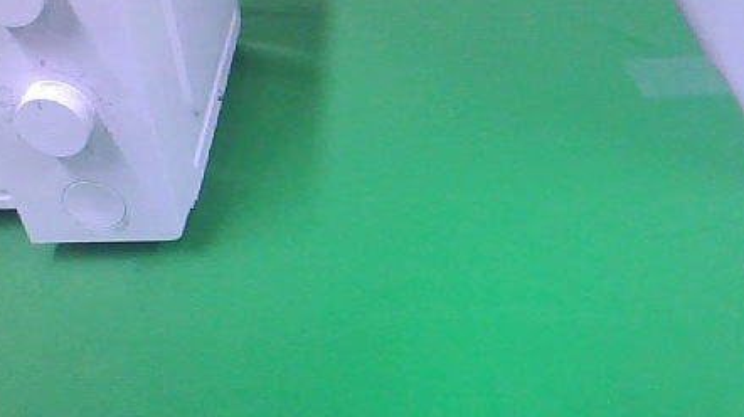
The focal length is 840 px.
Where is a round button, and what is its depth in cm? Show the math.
Location: (54, 115)
Opposite edges: (40, 150), (72, 86)
Apparent span = sqrt((72 - 40)^2 + (150 - 86)^2) = 72 px
True span: about 3.8 cm
Distance from the camera = focal length * true span / apparent span = 840 * 3.8 / 72 = 44.3 cm
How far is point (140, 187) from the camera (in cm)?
48.5
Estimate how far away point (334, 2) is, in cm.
75.8
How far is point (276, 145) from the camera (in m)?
0.61
